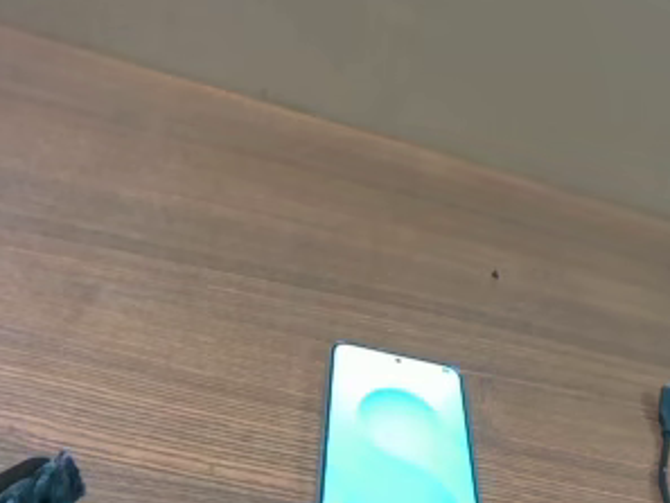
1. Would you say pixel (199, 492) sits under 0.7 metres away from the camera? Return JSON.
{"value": true}
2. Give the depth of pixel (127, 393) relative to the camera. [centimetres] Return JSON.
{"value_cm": 32.3}
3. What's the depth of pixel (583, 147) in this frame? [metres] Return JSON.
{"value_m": 0.614}
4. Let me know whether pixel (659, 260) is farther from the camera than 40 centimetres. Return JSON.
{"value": true}
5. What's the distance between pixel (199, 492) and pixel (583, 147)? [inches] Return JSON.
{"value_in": 18.0}
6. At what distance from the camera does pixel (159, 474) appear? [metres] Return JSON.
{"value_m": 0.292}
